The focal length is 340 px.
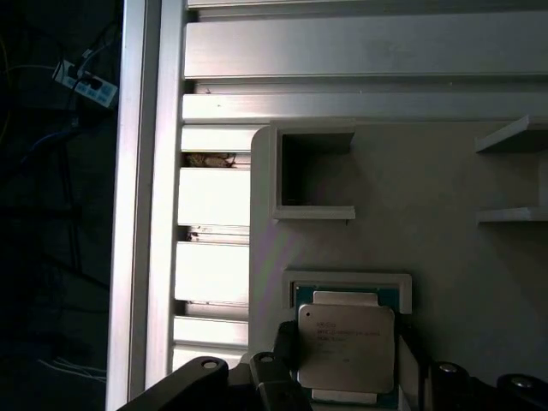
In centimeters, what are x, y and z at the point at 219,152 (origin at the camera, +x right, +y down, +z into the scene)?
(-2.8, -3.1, 17.8)

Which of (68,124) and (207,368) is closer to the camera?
(207,368)

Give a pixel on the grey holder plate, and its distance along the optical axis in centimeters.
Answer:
(445,248), 15.8 centimeters

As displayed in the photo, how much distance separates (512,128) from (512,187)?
3.1cm

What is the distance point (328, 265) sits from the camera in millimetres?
164

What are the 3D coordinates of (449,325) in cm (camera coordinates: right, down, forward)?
(8.4, 5.4, 16.0)

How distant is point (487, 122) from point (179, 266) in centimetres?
16.4

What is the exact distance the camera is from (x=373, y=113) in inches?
6.62

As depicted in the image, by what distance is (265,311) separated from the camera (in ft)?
0.537

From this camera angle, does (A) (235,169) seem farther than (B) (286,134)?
Yes

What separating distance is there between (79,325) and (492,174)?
1.152 meters

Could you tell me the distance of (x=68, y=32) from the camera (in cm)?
104.5

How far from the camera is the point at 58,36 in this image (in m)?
1.050

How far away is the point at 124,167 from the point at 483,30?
7.51 inches

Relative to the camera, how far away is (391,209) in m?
0.165

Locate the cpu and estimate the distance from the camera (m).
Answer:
(344, 347), 0.153 m

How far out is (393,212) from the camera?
16.5 cm

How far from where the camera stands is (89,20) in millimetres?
1035

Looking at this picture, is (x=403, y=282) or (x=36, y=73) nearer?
(x=403, y=282)
